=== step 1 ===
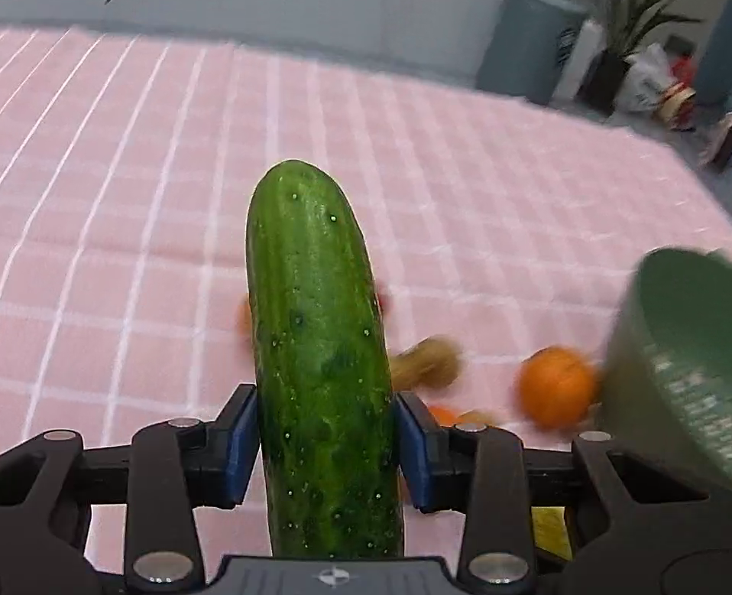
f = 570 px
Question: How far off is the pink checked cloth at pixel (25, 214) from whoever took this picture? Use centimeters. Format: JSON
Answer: {"value_cm": 32.1}

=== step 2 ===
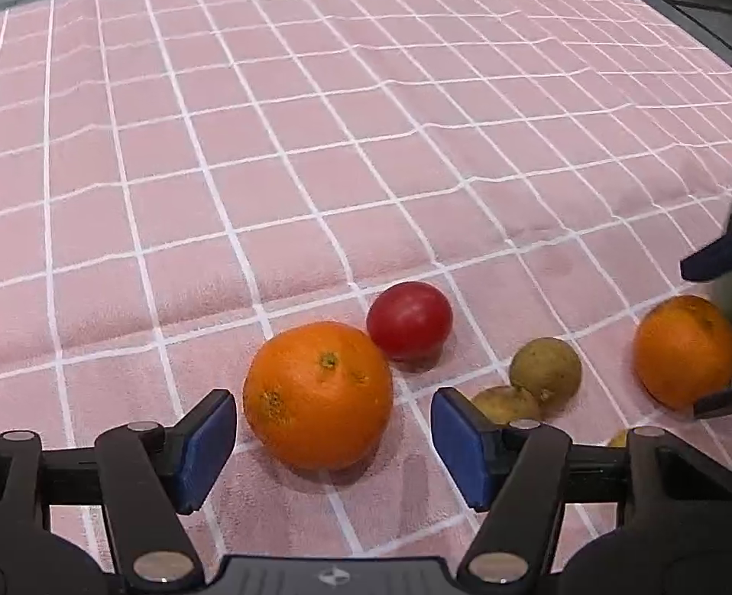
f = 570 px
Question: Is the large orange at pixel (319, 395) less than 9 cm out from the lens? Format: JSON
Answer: {"value": false}

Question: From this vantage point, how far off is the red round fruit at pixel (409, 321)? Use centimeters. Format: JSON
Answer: {"value_cm": 19.9}

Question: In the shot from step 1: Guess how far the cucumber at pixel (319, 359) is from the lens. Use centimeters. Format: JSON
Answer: {"value_cm": 13.6}

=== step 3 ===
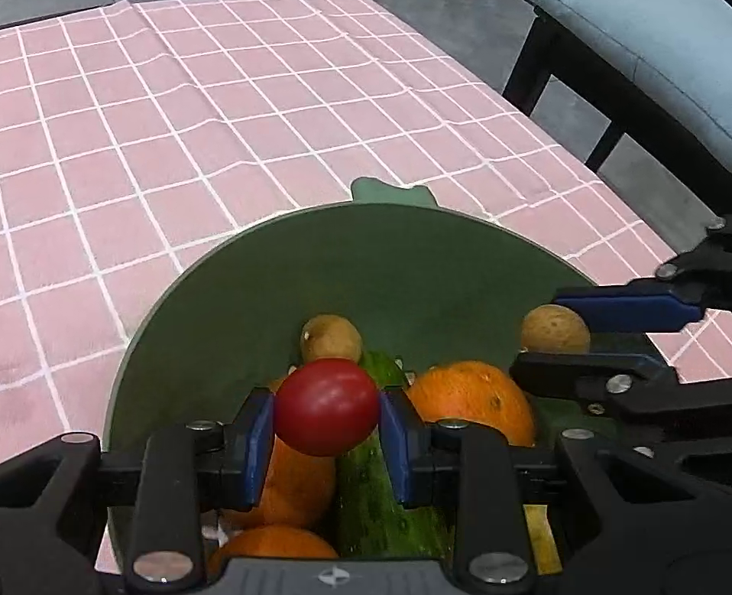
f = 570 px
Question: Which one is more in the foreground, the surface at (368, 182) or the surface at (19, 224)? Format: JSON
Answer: {"value": "surface at (368, 182)"}

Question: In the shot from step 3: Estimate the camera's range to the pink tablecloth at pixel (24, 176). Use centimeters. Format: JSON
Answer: {"value_cm": 28.0}

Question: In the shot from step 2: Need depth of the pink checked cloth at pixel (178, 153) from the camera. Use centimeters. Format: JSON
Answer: {"value_cm": 26.4}

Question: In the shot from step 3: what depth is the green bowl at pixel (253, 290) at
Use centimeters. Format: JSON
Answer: {"value_cm": 19.8}

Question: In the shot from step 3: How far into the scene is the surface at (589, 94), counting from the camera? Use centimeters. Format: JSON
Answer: {"value_cm": 60.5}

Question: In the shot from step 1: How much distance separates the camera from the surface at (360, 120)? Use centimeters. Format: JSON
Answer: {"value_cm": 51.8}

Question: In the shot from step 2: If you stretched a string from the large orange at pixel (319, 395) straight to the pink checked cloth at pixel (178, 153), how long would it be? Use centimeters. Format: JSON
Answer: {"value_cm": 16.5}

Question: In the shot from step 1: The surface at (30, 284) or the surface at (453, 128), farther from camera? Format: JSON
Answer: {"value": "surface at (453, 128)"}

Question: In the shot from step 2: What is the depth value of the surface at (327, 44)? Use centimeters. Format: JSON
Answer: {"value_cm": 35.0}

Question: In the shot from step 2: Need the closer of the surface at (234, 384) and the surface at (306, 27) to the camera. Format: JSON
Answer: {"value": "surface at (234, 384)"}

